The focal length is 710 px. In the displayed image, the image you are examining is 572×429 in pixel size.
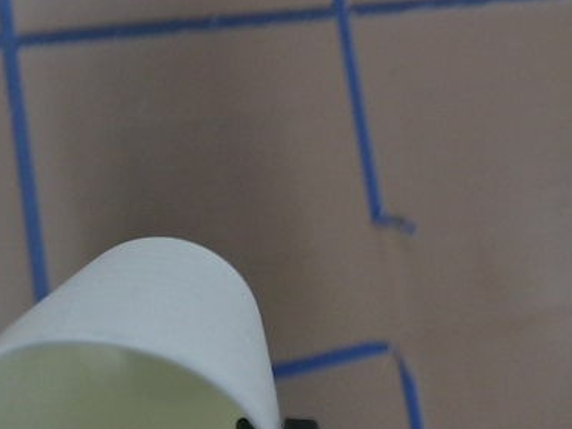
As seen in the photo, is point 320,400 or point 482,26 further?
point 482,26

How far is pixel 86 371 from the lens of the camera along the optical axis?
0.20 metres

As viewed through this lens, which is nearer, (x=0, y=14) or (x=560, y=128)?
(x=0, y=14)

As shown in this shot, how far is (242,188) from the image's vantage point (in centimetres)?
47.9

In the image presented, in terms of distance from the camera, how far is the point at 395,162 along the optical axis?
511 mm

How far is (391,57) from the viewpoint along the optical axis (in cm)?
51.6

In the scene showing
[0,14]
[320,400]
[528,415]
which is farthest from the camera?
[528,415]

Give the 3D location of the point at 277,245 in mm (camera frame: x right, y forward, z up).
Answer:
(-6, 483, -21)

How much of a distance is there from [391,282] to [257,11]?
20.9cm

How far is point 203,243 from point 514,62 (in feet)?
0.89

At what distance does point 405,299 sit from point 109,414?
33.2cm

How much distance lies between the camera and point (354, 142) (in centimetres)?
50.4

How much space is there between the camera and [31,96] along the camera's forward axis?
444 millimetres

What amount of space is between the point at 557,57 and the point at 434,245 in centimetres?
17.7

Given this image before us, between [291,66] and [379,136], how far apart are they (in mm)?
79

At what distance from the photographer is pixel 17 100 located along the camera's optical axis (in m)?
0.44

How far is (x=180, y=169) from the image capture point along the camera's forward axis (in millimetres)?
468

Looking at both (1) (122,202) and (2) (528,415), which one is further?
(2) (528,415)

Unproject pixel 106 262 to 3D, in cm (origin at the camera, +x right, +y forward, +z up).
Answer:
(-4.9, 19.1, -1.3)

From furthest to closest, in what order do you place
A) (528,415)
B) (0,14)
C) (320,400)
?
1. (528,415)
2. (320,400)
3. (0,14)

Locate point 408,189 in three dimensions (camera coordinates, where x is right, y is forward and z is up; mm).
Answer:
(86, 513, 17)

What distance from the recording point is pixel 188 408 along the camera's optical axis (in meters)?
0.20

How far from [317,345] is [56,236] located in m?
0.19
